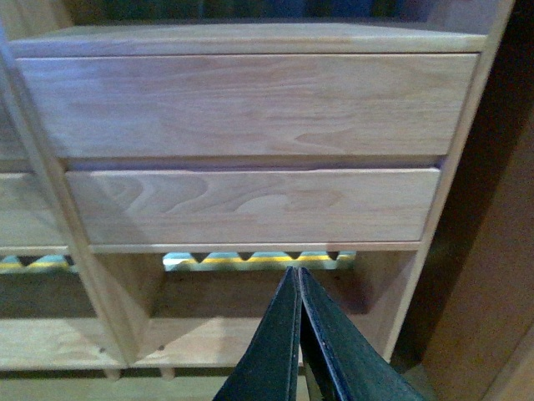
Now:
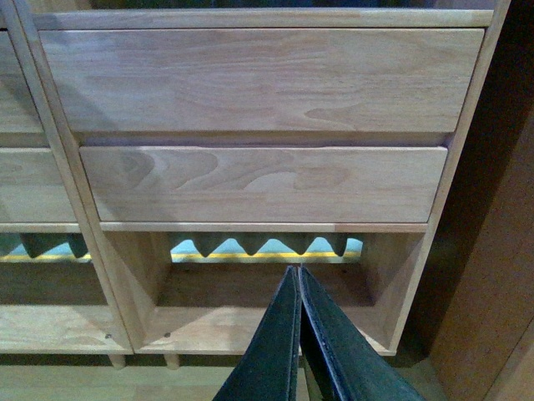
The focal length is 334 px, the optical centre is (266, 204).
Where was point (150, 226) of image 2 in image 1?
[141, 248]
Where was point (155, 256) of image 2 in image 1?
[148, 267]
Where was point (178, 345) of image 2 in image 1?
[173, 358]
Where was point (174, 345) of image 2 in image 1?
[169, 358]
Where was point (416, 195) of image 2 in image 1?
[409, 214]
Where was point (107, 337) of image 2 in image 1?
[100, 351]
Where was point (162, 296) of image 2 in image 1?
[155, 307]
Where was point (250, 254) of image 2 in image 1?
[244, 259]
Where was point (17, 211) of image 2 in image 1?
[3, 235]
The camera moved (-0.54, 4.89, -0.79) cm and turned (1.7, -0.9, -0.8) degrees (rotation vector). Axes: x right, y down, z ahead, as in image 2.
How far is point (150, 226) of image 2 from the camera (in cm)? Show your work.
Match in image 1: (141, 248)
Lens distortion: small
Without the rotation = (141, 248) rotated by (-1.7, 0.9, 0.8) degrees = (146, 256)
Parallax in y = 256 - 226 = 30 px
Pixels from centre = 256 - 204 = 52 px
Depth = (focal length * move down - pixels from centre * move ahead) / parallax = (334 * 4.89 - 52 * (-0.79)) / 30 = (1633.26 - (-41.08)) / 30 = 1674.34 / 30 = 55.8 cm
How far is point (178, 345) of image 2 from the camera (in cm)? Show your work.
Match in image 1: (173, 358)
Lens distortion: small
Without the rotation = (173, 358) rotated by (-1.7, 0.9, 0.8) degrees = (175, 368)
Parallax in y = 368 - 345 = 23 px
Pixels from centre = 368 - 204 = 164 px
Depth = (focal length * move down - pixels from centre * move ahead) / parallax = (334 * 4.89 - 164 * (-0.79)) / 23 = (1633.26 - (-129.56)) / 23 = 1762.82 / 23 = 76.6 cm
